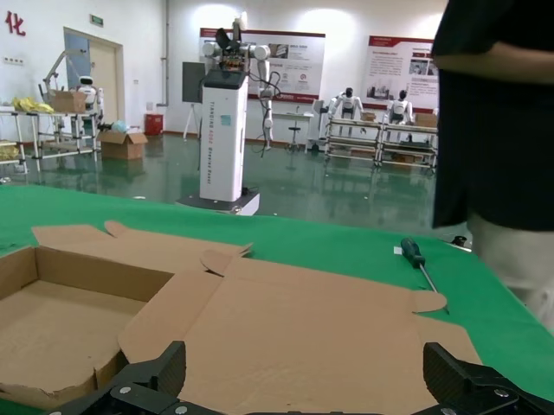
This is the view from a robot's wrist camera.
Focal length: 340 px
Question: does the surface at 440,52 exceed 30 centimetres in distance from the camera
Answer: yes

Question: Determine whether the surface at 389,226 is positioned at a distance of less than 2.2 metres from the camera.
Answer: no

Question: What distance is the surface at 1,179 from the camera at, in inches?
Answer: 148.9 inches

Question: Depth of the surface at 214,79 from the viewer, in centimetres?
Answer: 245.9 centimetres

